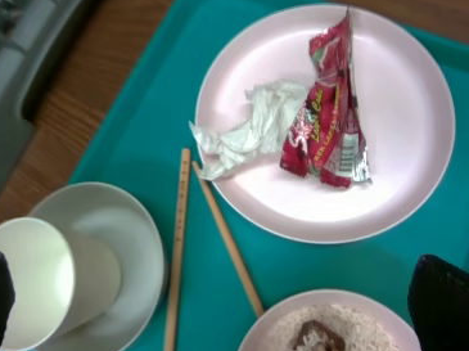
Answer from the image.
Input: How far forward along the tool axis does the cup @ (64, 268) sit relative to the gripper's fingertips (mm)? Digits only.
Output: 116
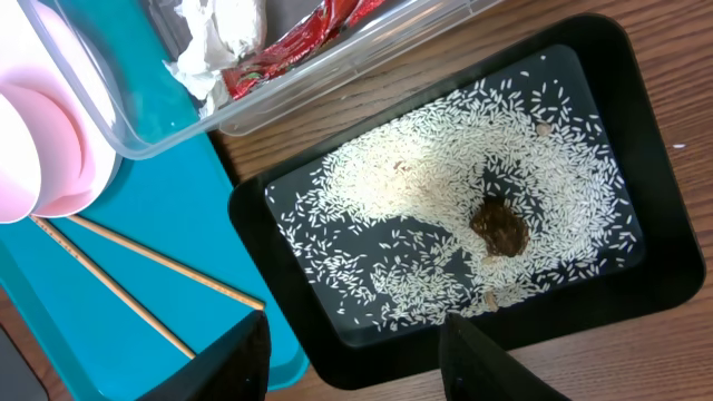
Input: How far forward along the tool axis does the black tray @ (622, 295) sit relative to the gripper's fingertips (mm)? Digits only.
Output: 131
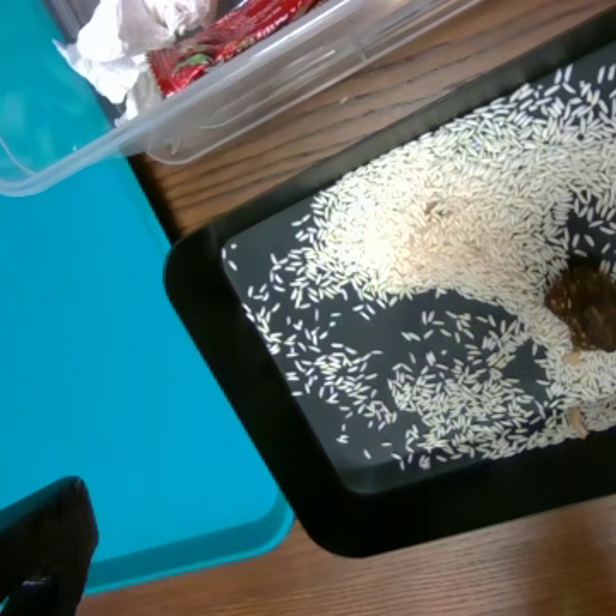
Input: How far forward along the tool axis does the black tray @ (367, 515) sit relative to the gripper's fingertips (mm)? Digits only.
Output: 163
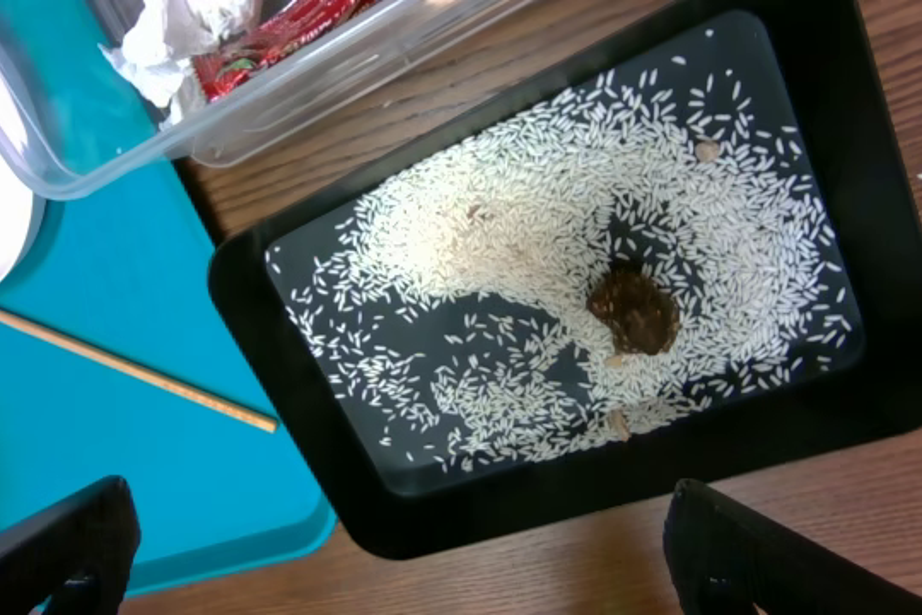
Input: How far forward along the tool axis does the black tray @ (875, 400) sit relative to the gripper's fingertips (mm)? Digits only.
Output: 133
